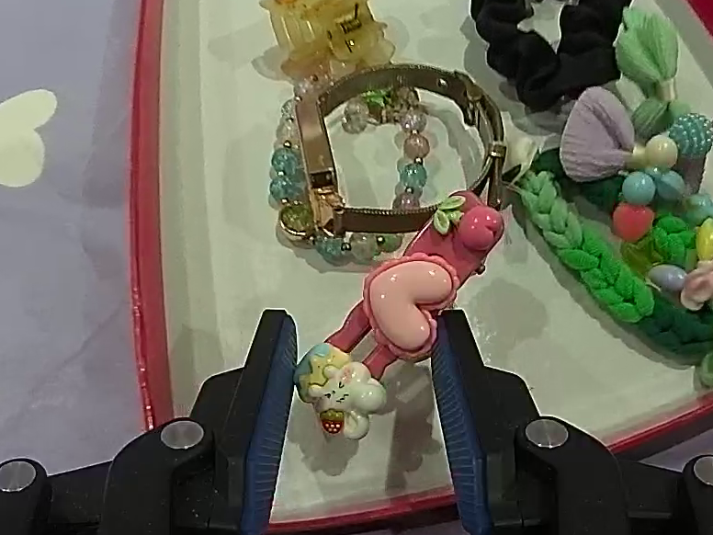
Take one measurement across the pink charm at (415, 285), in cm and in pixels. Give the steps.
Real size ~ 4.4 cm
Edge pixels: (365, 366), (473, 194)
Size in the image = sqrt((473 - 365)**2 + (366 - 194)**2) = 203 px
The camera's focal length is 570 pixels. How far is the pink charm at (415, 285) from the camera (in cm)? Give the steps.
Depth = focal length * real size / size in the image = 570 * 4.4 / 203 = 12.4 cm
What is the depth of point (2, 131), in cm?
16.6
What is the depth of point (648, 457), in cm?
12.1
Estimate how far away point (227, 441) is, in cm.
7.7
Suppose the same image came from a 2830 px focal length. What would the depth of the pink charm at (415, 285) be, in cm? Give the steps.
Depth = focal length * real size / size in the image = 2830 * 4.4 / 203 = 61.3 cm
